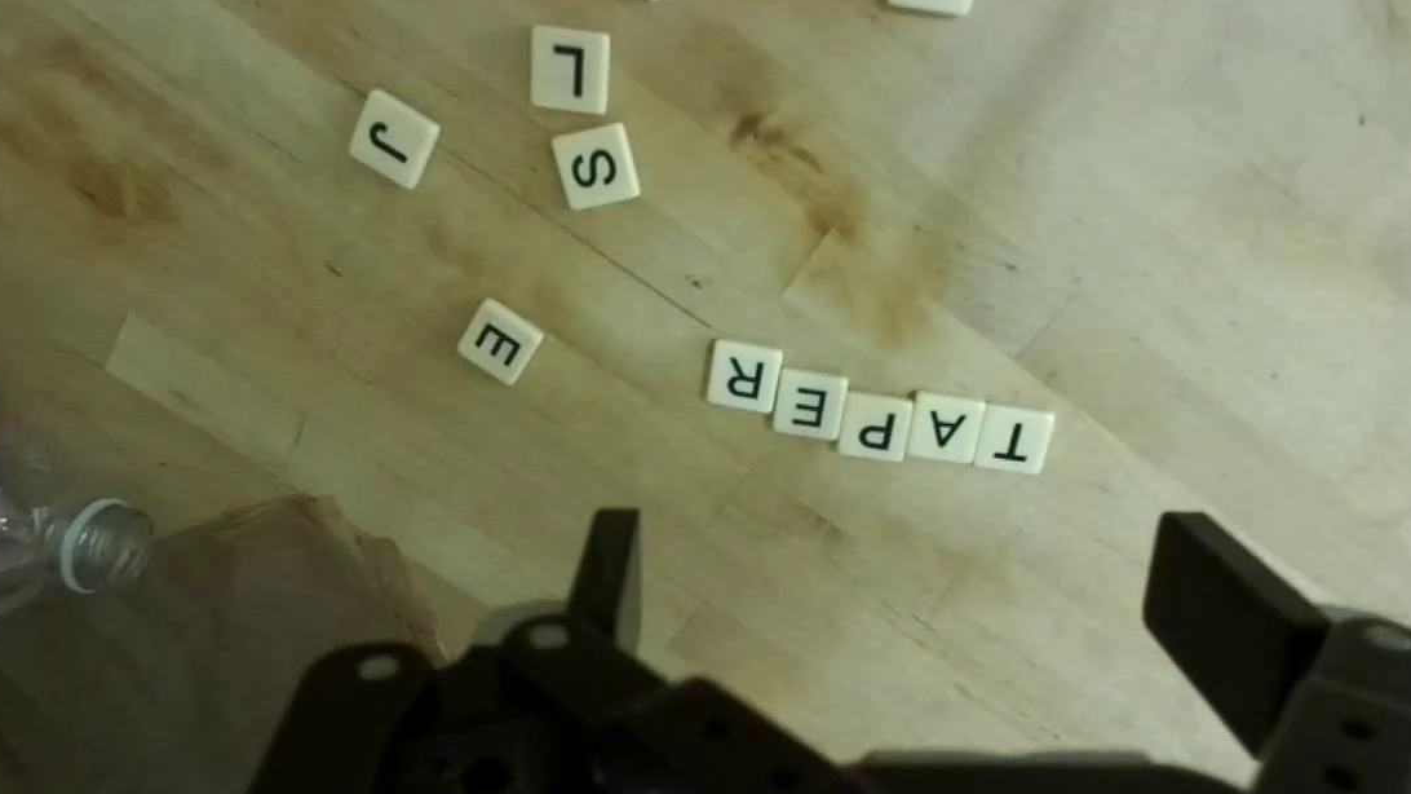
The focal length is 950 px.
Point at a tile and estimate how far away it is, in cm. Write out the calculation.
Pixel: (874, 428)
Opposite edges: (841, 421), (907, 432)
Apparent size = sqrt((907 - 841)^2 + (432 - 421)^2) = 67 px
True size ≈ 1.9 cm
Depth = focal length * true size / apparent size = 950 * 1.9 / 67 = 26.9 cm
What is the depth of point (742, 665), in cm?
30.7
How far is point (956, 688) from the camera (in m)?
0.301
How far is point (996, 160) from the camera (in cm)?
23.3
